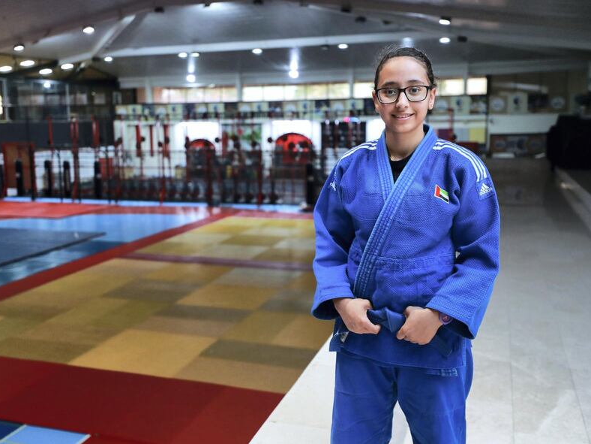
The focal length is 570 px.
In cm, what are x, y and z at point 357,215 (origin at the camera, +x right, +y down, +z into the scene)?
(20, -2, 189)

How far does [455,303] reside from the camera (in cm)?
172

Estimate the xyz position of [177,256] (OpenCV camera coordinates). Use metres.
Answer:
(-1.77, 0.52, 8.55)

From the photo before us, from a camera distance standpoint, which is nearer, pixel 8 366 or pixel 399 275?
pixel 399 275

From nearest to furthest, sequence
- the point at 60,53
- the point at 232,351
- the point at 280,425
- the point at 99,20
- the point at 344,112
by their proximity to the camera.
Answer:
the point at 280,425
the point at 232,351
the point at 99,20
the point at 60,53
the point at 344,112

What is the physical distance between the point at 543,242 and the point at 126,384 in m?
6.06

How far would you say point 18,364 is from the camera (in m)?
4.56

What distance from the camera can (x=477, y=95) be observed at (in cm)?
1970

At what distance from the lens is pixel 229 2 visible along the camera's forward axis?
1299 centimetres

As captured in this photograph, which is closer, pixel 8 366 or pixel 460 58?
pixel 8 366

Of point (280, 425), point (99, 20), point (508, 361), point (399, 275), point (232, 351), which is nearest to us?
point (399, 275)

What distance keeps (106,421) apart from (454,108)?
59.0ft

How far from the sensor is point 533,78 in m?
20.6

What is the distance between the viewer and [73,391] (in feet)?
13.3

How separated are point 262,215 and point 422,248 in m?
10.8

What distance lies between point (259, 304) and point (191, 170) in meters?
10.8

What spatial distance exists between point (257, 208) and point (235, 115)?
222 inches

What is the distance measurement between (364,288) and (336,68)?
68.2 feet

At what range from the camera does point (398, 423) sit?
10.3 ft

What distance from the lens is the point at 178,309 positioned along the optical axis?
6.01 m

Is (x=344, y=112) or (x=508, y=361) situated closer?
(x=508, y=361)

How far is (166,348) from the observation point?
4.89 metres

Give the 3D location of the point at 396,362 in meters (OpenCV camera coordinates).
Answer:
(0.33, 0.45, 1.84)
